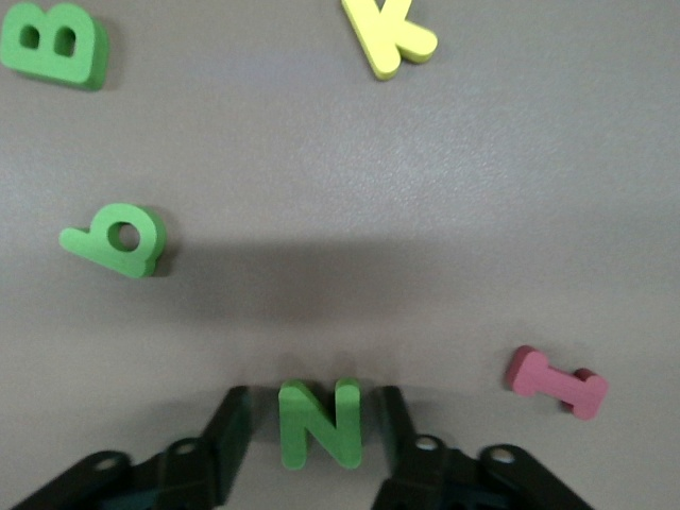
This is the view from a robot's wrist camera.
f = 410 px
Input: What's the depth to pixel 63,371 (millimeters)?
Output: ~152 mm
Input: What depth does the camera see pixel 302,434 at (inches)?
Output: ~5.8 in
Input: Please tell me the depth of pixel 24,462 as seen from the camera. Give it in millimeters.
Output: ~155 mm
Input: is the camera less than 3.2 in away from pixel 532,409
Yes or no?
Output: no
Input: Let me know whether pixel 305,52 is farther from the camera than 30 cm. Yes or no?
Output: no
